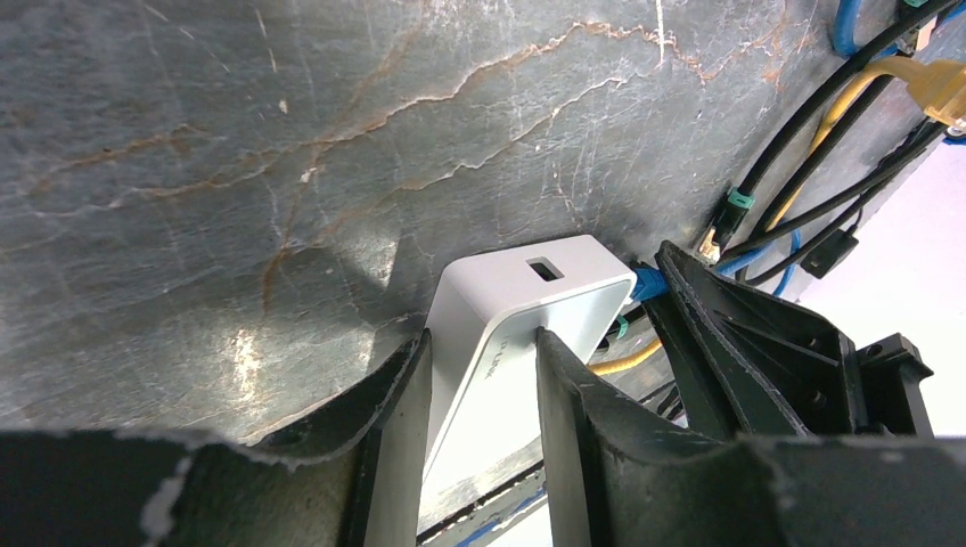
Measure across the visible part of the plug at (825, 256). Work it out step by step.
Actual size ≈ 6.1 cm
Edge pixels: (807, 272), (852, 234)
Apparent size = √((852 - 807)² + (272 - 234)²) = 59 px
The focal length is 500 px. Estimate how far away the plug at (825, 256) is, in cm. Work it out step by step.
Depth = focal length · actual size / apparent size = 500 · 6.1 / 59 = 51.7 cm
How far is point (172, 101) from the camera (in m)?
0.07
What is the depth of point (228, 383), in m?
0.12
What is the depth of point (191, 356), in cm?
10.3
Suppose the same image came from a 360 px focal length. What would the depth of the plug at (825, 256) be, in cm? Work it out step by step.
Depth = focal length · actual size / apparent size = 360 · 6.1 / 59 = 37.2 cm
